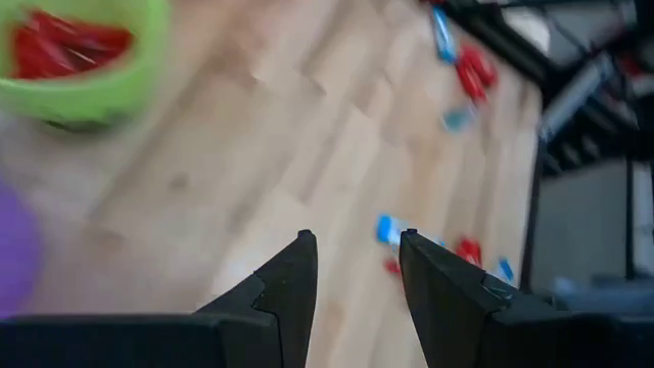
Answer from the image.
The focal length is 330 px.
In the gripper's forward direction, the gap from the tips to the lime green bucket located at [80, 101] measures 13.4 cm.
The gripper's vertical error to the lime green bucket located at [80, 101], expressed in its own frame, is 3.4 cm up.
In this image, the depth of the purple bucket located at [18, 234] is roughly 22.0 cm.
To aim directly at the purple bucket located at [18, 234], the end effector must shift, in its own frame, down.
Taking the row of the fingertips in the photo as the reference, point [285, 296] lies below it.
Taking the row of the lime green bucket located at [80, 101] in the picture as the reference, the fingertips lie below it.
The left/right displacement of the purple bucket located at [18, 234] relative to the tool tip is 22.0 cm to the left.
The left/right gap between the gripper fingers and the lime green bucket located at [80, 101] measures 18.2 cm to the left.
